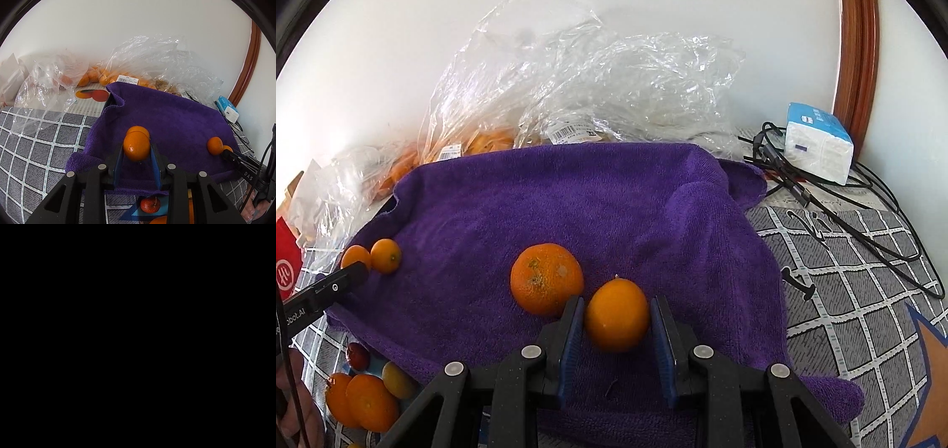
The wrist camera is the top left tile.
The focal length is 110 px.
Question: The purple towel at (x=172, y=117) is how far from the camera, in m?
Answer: 0.24m

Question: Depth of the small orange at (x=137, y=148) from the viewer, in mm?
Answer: 105mm

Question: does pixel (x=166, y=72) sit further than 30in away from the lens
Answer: no

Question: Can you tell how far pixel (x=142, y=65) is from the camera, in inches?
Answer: 11in

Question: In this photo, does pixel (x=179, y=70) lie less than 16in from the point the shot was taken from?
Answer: yes

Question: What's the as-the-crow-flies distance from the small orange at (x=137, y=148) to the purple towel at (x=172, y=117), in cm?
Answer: 16cm

